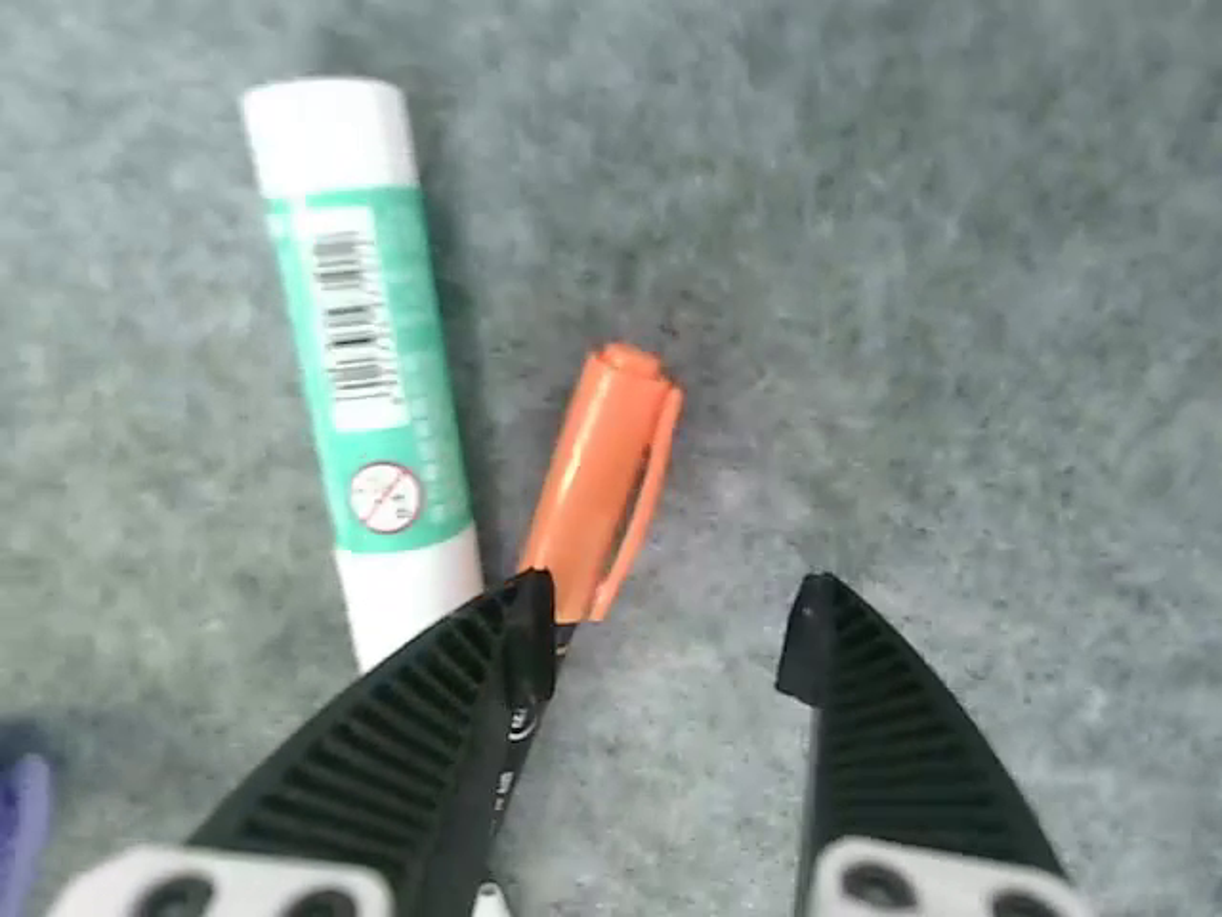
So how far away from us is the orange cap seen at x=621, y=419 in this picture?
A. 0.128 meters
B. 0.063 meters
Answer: A
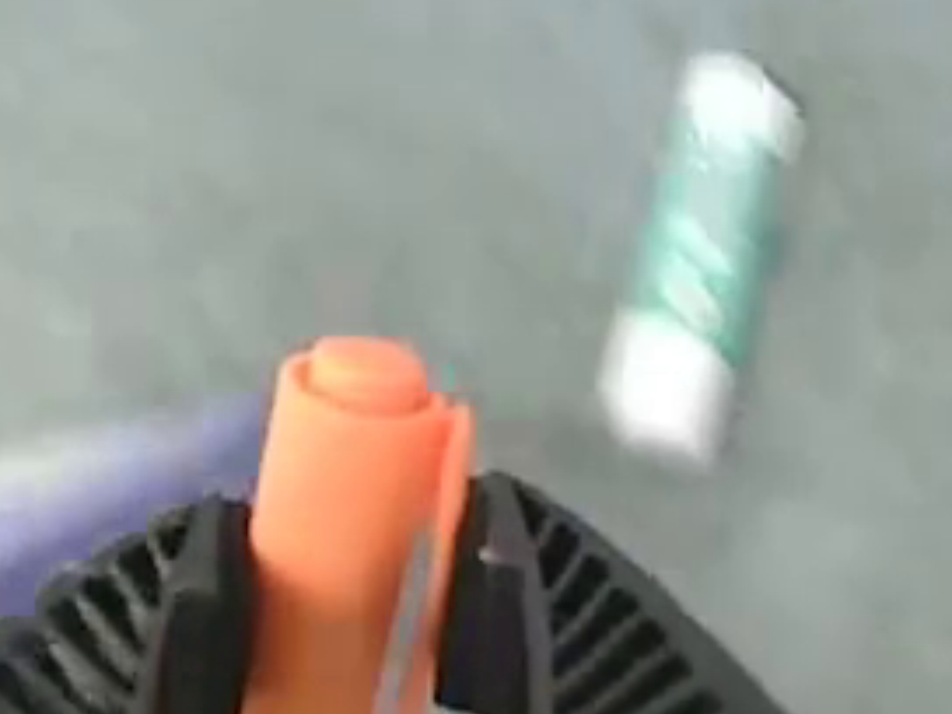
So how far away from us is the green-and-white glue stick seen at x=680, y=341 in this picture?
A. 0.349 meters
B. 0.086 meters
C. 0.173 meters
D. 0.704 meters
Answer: A
